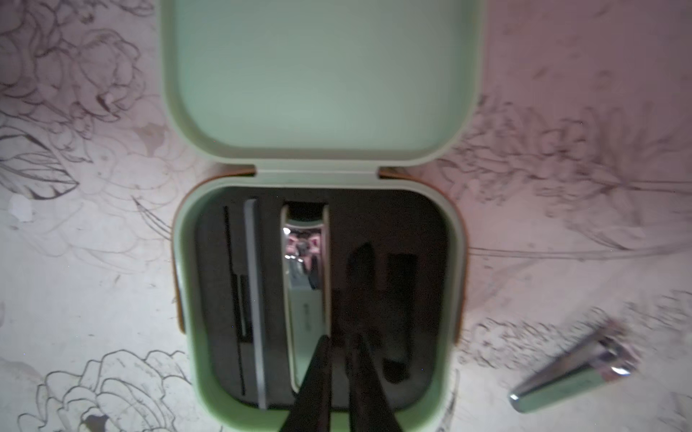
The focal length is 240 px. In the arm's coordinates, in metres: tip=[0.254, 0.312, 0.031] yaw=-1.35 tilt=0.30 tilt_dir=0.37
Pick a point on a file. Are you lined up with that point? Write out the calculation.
File: at (256, 299)
Going straight down, the gripper lands at: (343, 336)
Gap right in the picture ~ -0.035 m
Gap up in the picture ~ 0.017 m
Picture right, in the arm's axes = (cos(yaw), sin(yaw)) = (cos(-1.35), sin(-1.35)) = (0.219, -0.976)
Picture up, in the arm's axes = (-sin(yaw), cos(yaw)) = (0.976, 0.219)
Move = gap right * picture right + gap up * picture up = -0.035 * (0.219, -0.976) + 0.017 * (0.976, 0.219) = (0.009, 0.038) m
New position = tip + move = (0.254, 0.312) + (0.009, 0.038) = (0.263, 0.350) m
Length of the move = sqrt(0.009**2 + 0.038**2) = 0.039 m
Lined up (within 0.02 m)? 0.039 >= 0.02, so no
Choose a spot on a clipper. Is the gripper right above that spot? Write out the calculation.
Clipper: at (306, 299)
Going straight down, the gripper lands at: (343, 336)
Gap right in the picture ~ -0.014 m
Gap up in the picture ~ 0.018 m
Picture right, in the arm's axes = (cos(yaw), sin(yaw)) = (cos(-1.35), sin(-1.35)) = (0.219, -0.976)
Picture up, in the arm's axes = (-sin(yaw), cos(yaw)) = (0.976, 0.219)
Move = gap right * picture right + gap up * picture up = -0.014 * (0.219, -0.976) + 0.018 * (0.976, 0.219) = (0.015, 0.018) m
New position = tip + move = (0.254, 0.312) + (0.015, 0.018) = (0.269, 0.330) m
Length of the move = sqrt(0.015**2 + 0.018**2) = 0.023 m
Lined up (within 0.02 m)? 0.023 >= 0.02, so no
